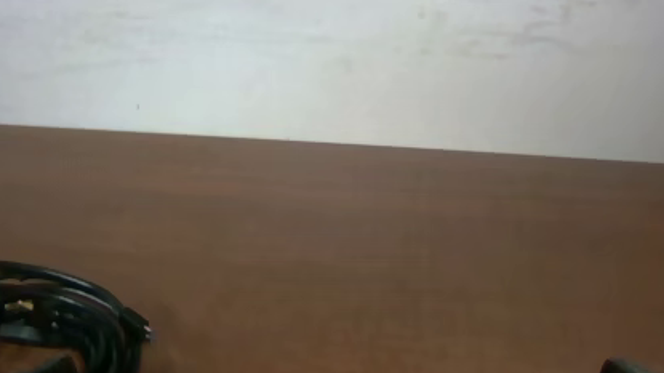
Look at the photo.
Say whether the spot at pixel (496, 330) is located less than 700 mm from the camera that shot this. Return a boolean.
true
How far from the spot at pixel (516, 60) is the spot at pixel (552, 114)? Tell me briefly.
~77 mm
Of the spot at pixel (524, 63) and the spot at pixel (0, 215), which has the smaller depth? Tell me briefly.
The spot at pixel (0, 215) sits closer.
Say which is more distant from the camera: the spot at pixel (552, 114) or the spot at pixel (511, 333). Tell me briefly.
That's the spot at pixel (552, 114).
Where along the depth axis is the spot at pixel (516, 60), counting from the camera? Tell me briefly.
Maybe 565 mm.
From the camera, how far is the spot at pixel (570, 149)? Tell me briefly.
Around 600 mm.
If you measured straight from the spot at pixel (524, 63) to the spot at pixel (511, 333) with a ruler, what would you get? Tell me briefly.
Around 331 mm, point to point.
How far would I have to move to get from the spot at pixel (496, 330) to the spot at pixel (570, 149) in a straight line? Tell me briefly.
Estimated: 330 mm.
